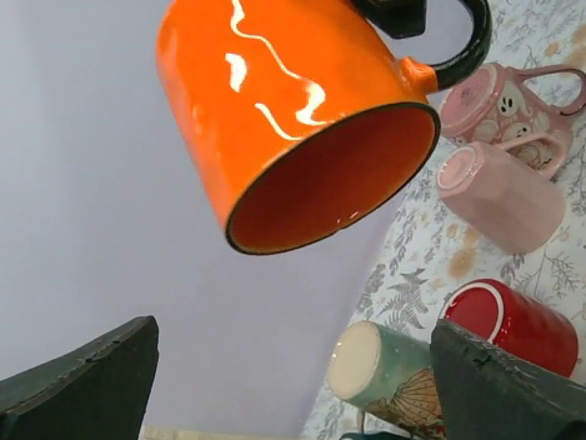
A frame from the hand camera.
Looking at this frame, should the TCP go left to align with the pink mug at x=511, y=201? Nope.
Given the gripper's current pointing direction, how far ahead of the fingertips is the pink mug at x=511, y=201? Approx. 26.0cm.
